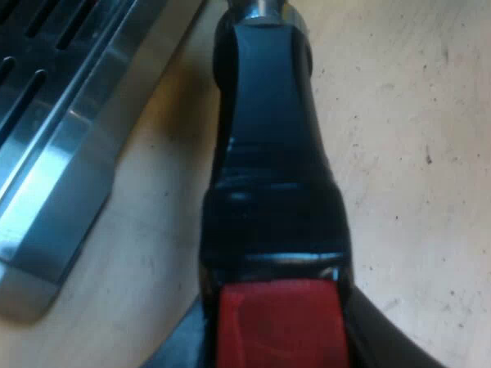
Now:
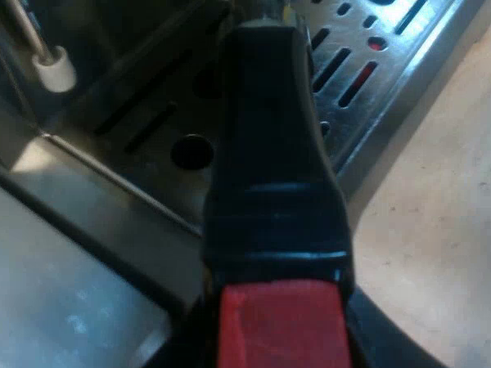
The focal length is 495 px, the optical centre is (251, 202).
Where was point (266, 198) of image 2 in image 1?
moved
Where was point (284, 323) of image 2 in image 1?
moved
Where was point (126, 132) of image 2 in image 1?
out of view
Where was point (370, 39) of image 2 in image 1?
out of view
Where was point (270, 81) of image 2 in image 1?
moved
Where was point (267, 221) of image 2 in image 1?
moved
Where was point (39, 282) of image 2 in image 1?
out of view
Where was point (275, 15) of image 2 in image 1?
moved
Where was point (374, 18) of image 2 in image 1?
out of view
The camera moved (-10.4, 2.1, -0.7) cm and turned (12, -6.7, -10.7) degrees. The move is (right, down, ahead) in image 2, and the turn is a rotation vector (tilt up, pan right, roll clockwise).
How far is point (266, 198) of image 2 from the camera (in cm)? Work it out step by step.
Match in image 1: it moved, so can't triangulate
Estimated depth ≈ 9.3 cm
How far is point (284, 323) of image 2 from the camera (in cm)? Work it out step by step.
Match in image 1: it moved, so can't triangulate
Estimated depth ≈ 8.2 cm
